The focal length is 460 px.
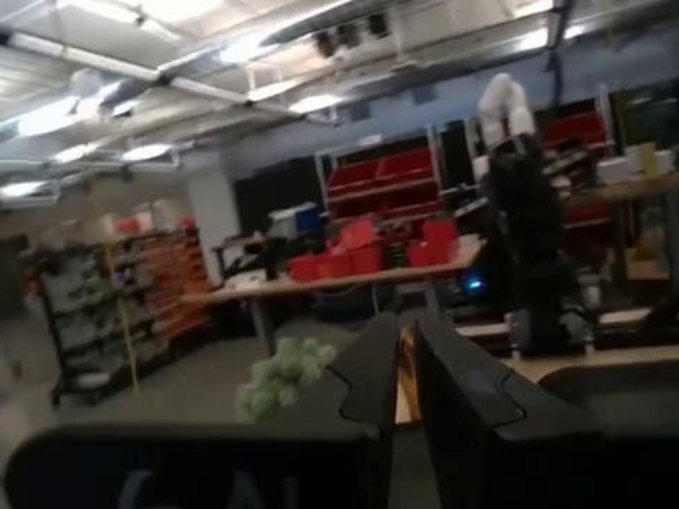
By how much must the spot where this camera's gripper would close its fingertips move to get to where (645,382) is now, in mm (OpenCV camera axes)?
(358, 137, 423)

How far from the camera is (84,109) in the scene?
4142mm

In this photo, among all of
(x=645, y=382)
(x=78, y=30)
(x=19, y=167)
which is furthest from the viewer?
(x=19, y=167)

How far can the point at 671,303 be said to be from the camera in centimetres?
62.1

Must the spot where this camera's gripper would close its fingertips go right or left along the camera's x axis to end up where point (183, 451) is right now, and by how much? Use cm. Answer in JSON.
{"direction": "left", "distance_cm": 2.9}

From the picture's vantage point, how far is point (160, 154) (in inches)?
200.15

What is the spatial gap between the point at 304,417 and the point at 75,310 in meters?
4.487

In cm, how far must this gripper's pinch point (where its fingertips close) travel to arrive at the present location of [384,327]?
1.5

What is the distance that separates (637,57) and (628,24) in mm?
292

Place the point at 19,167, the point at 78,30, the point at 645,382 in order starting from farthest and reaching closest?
the point at 19,167 > the point at 78,30 > the point at 645,382

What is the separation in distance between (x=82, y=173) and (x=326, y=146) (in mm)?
2556

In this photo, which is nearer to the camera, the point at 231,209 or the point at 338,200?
the point at 338,200

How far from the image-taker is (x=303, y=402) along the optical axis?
6.5cm

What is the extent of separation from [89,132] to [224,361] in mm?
2680

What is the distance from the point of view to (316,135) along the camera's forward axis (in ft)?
16.302

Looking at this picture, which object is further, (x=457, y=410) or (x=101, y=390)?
(x=101, y=390)

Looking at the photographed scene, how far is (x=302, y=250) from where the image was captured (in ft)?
9.871

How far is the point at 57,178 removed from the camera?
492.0 centimetres

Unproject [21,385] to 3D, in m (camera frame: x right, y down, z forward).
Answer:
(-3.099, 1.282, 4.649)

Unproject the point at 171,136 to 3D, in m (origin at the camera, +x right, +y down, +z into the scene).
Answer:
(-1.725, -1.220, 4.859)

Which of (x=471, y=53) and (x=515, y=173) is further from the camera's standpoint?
(x=471, y=53)

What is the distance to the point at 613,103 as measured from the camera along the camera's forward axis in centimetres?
386.4

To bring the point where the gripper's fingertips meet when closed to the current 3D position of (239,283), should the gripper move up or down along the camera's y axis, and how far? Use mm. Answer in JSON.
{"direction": "down", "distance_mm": 171}

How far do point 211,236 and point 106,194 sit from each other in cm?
116.4

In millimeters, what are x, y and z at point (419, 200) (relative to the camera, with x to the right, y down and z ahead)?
(718, -486, 4065)

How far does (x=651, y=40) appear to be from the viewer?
12.280 feet

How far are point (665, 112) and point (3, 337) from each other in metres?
6.379
